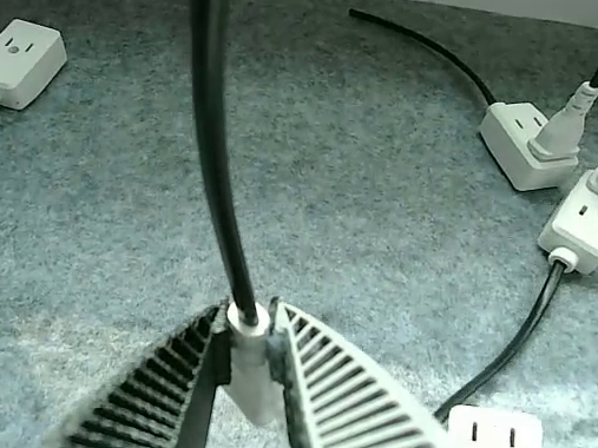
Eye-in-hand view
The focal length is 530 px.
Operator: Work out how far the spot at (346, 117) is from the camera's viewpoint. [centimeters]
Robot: 31 cm
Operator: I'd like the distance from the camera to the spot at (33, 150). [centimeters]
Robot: 26 cm
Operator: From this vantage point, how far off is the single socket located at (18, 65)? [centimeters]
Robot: 27 cm
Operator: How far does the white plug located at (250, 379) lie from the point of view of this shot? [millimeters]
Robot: 124 mm
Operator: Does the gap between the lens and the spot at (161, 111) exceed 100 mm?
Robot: yes
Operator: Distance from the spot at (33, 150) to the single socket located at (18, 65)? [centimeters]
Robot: 5 cm
